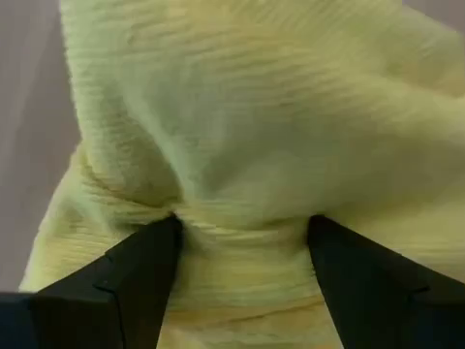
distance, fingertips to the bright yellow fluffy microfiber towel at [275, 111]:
0.046 metres
